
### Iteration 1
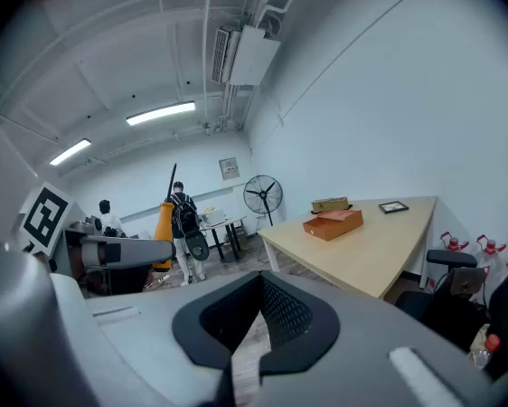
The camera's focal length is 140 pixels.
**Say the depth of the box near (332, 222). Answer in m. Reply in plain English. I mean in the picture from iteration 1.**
Around 0.69 m.

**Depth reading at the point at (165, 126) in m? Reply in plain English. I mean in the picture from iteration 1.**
2.66 m from the camera.


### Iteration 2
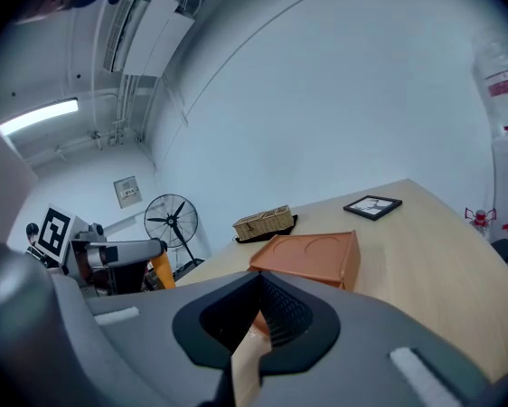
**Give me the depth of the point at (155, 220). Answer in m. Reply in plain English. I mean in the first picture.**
That's 3.00 m.

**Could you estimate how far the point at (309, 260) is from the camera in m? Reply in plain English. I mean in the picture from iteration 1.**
The camera is 0.48 m from the point at (309, 260).

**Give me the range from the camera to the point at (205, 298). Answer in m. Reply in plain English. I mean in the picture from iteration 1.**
0.07 m from the camera.

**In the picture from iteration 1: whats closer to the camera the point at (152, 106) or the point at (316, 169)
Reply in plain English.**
It's the point at (316, 169).

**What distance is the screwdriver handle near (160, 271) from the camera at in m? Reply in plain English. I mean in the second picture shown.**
About 0.17 m from the camera.

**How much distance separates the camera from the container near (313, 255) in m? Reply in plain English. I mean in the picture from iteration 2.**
That's 0.27 m.

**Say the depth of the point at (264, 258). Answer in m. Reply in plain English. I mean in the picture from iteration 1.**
Roughly 2.16 m from the viewpoint.

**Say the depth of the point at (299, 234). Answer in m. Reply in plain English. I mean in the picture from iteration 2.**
It's about 0.54 m away.

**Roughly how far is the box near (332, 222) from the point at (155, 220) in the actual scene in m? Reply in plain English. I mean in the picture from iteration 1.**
I'd say 3.70 m.

